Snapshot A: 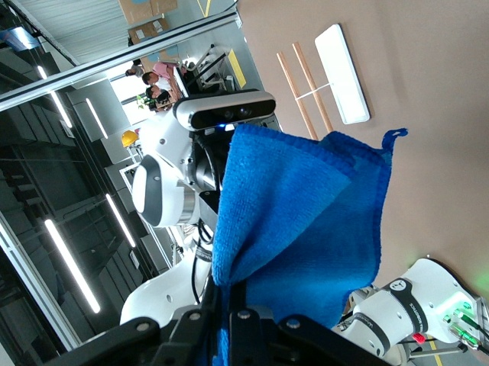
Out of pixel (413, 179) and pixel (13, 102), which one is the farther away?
Pixel (13, 102)
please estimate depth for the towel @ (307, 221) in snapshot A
Roughly 15 cm
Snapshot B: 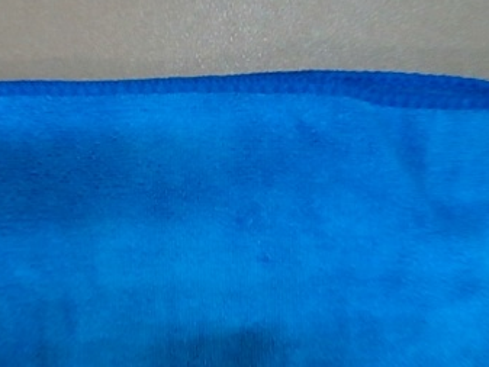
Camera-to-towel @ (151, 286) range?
Roughly 18 cm
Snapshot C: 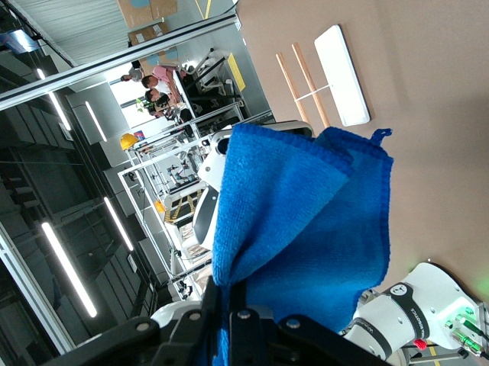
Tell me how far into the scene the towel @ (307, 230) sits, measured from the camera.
Roughly 16 cm
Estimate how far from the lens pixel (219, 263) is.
Roughly 14 cm
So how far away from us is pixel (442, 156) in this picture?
Roughly 56 cm
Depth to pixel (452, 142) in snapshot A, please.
Roughly 53 cm
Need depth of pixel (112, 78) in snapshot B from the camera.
Roughly 18 cm
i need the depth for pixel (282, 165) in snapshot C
Roughly 14 cm
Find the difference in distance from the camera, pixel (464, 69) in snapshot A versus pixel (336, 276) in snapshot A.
Roughly 29 cm
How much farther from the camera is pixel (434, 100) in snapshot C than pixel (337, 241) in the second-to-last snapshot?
33 cm
